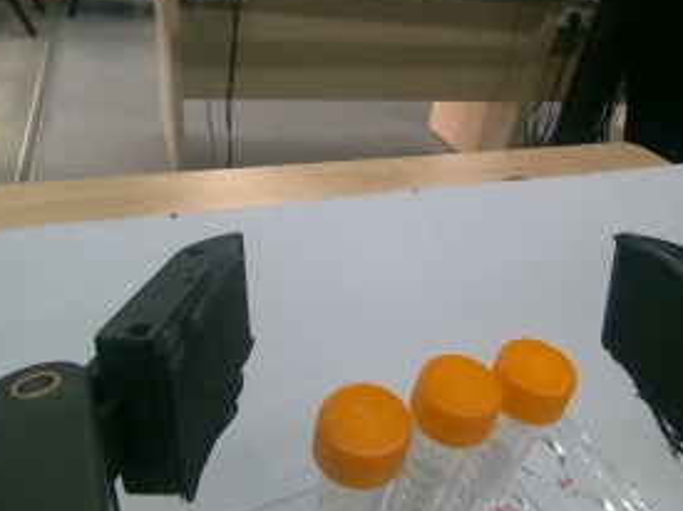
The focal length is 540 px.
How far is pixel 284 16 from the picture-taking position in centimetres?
147.2

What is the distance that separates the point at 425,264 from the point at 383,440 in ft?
0.893

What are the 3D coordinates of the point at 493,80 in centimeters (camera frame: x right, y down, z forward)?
(49.7, -57.3, 174.1)

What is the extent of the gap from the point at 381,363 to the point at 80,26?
365.0cm

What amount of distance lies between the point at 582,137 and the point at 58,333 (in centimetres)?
156.4

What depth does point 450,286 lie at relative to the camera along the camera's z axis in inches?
14.22

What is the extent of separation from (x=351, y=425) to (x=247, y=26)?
151.6cm

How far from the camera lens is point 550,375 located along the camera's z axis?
0.435ft

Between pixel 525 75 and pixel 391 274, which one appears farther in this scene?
pixel 525 75

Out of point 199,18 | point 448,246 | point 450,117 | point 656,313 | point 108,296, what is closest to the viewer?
point 656,313

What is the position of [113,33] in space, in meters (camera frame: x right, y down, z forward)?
(-1.316, -1.286, 3.194)

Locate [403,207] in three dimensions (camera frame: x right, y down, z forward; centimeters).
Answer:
(5.2, -4.0, 44.2)

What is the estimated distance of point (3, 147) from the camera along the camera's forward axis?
75.39 inches

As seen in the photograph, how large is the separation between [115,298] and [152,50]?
306.5cm

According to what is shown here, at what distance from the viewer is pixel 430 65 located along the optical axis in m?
1.662

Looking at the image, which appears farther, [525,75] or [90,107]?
[90,107]

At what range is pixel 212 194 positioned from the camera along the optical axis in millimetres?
458

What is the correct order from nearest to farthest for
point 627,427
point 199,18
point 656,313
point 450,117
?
point 656,313
point 627,427
point 199,18
point 450,117

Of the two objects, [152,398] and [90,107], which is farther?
[90,107]

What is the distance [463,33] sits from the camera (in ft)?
5.343

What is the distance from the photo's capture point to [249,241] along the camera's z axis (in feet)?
1.237

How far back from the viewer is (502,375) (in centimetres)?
13.3

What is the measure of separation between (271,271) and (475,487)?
0.223 metres
